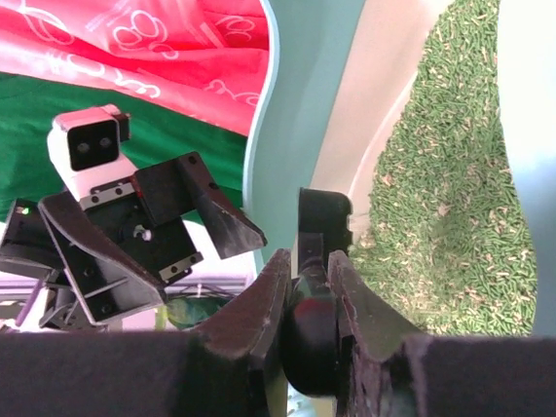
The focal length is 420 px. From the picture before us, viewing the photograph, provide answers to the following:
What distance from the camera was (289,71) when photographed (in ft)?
0.999

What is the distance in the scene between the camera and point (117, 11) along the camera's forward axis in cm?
32.6

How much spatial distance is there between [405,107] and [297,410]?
281mm

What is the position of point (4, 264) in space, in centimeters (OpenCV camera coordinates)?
(-23.6, 4.8, 38.4)

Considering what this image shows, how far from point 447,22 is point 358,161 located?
0.136 metres

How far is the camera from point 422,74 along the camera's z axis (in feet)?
1.086

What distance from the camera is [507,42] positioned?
6.2 cm

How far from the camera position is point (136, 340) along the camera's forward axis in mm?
36

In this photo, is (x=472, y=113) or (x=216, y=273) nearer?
(x=472, y=113)

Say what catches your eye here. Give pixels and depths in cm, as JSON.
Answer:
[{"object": "round black handle", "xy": [315, 342], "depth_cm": 10.1}]

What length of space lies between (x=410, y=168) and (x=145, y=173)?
22.5cm

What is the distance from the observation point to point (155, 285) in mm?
279

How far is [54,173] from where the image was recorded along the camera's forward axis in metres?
0.498

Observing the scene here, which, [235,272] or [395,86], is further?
[235,272]

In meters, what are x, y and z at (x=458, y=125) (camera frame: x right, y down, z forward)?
(0.140, -0.065, 0.314)

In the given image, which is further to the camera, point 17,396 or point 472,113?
point 472,113

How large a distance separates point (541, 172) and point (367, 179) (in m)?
0.331

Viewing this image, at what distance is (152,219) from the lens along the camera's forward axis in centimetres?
36.6
